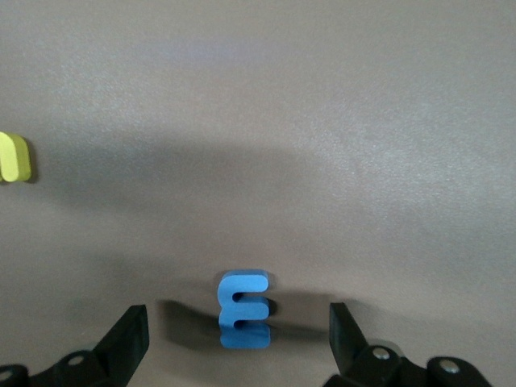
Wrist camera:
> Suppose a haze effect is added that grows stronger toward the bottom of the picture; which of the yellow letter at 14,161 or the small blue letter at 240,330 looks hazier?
The small blue letter.
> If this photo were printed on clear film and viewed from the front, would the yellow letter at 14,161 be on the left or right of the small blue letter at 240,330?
Left.
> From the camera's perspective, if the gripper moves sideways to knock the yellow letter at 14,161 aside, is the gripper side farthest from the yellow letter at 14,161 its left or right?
Right.
